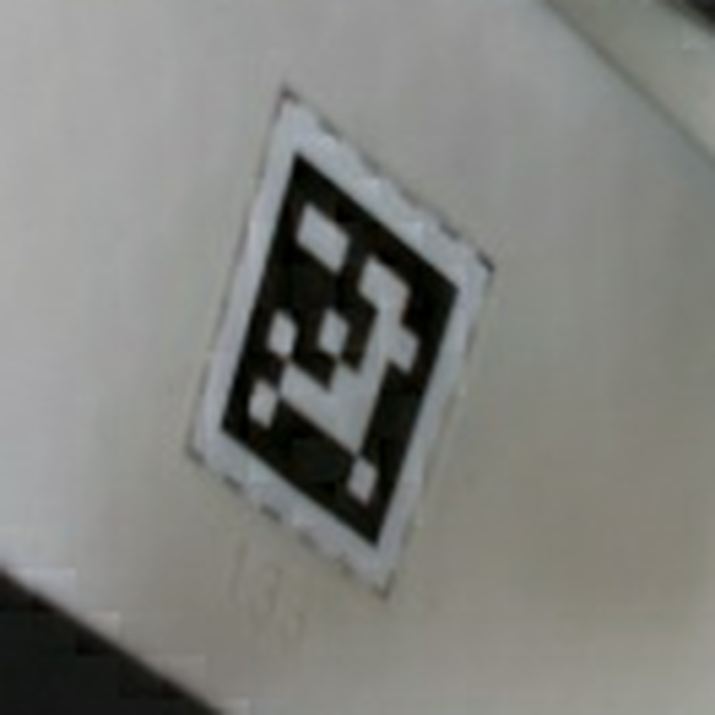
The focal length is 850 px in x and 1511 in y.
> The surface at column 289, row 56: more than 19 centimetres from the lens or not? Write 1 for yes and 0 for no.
0
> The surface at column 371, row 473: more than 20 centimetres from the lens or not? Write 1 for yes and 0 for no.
0
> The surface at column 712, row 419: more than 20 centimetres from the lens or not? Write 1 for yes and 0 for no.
0
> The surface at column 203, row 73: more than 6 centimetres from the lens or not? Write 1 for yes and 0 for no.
1
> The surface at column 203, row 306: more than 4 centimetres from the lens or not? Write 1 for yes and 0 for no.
1
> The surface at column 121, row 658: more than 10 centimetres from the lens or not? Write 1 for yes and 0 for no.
1
